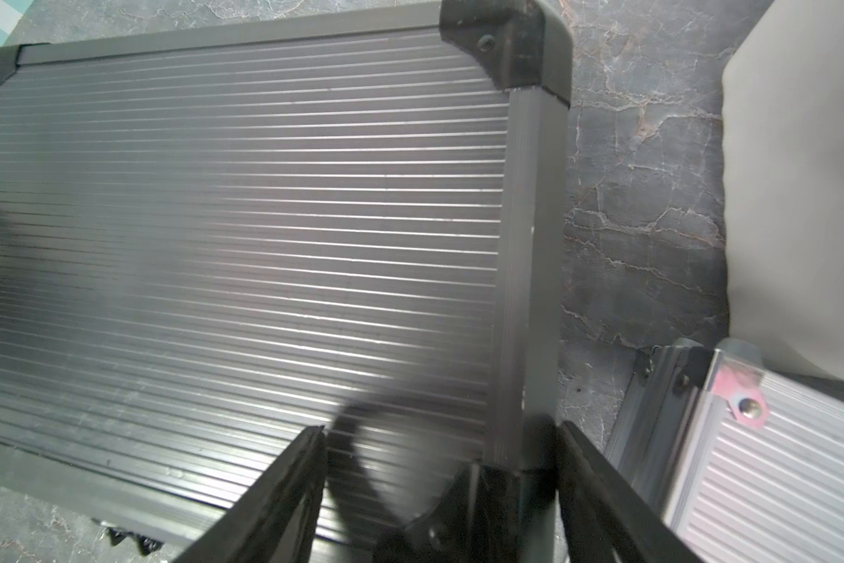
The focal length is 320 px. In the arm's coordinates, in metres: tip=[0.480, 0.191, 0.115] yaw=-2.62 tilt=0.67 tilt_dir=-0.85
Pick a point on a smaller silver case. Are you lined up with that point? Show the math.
Smaller silver case: at (779, 467)
Going straight down, the gripper lands at: (436, 453)
Error right in the image ≈ 0.107 m
Error up in the image ≈ -0.006 m
Image right, in the arm's axes = (cos(yaw), sin(yaw)) = (cos(-2.62), sin(-2.62)) = (-0.867, -0.498)
Image up, in the arm's axes = (-sin(yaw), cos(yaw)) = (0.498, -0.867)
Move = error right × image right + error up × image up = 0.107 × (-0.867, -0.498) + (-0.006) × (0.498, -0.867) = (-0.096, -0.048) m
Goal = tip + move = (0.480, 0.191) + (-0.096, -0.048) = (0.384, 0.143) m
Distance to move = √((-0.096)² + (-0.048)²) = 0.107 m
Lined up (within 0.02 m)? 0.107 ≥ 0.02, so no
